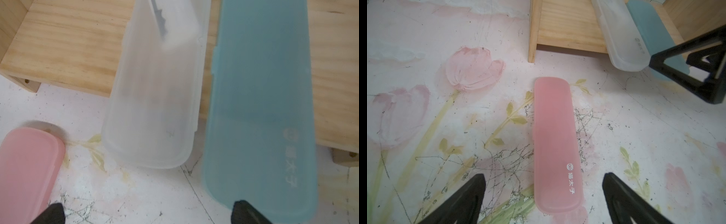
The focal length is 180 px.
Who's closer to the camera, the spot at (71, 107) or the spot at (221, 158)? Reply in plain English.
In the depth comparison of the spot at (71, 107) and the spot at (221, 158), the closer one is the spot at (221, 158).
How far is the spot at (234, 12) from where the picture was taken? Reply in plain English.
Along the camera's viewing axis, the spot at (234, 12) is 185 millimeters out.
What is the distance between the camera and the spot at (323, 8)? Reply in plain English.
The distance between the lens and the spot at (323, 8) is 213 millimeters.
What's the camera's distance to the spot at (353, 187)? Reply in plain English.
The spot at (353, 187) has a depth from the camera of 229 millimeters.
Camera-to-spot at (99, 80) range? Reply in plain English.
The camera's distance to the spot at (99, 80) comes out to 172 millimeters.
